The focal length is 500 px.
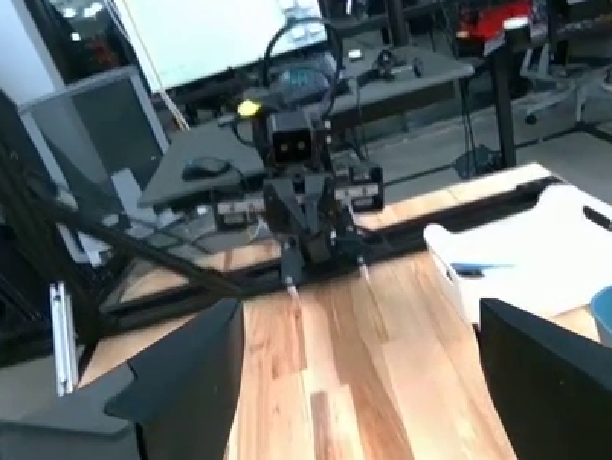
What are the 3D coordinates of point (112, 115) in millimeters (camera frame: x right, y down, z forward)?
(-745, -441, 1922)

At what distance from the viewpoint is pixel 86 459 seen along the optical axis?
48 mm

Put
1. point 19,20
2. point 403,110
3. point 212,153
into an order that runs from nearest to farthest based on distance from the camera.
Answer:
point 403,110, point 212,153, point 19,20

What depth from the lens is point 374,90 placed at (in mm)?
1067

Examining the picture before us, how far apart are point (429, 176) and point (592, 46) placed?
1.203m

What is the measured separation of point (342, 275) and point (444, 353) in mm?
228

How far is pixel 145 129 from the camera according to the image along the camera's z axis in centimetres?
199.0

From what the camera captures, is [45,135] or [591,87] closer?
[45,135]

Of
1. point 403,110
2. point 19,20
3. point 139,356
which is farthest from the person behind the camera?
point 19,20

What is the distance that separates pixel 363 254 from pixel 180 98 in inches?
108.19

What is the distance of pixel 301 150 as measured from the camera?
0.526 m

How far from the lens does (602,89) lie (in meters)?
3.043

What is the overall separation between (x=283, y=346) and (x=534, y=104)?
3203 mm

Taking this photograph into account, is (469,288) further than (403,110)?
No

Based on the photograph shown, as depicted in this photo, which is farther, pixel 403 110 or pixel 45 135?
pixel 45 135

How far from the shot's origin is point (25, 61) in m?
3.142

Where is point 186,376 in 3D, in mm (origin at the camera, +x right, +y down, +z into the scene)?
(-17, 21, 72)

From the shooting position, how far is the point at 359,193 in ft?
1.755

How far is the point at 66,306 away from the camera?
70.4 cm

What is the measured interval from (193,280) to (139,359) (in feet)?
2.181

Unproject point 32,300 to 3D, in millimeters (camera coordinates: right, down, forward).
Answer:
(-1461, 376, 2675)

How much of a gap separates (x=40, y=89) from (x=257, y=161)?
2742 millimetres

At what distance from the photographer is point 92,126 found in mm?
1909
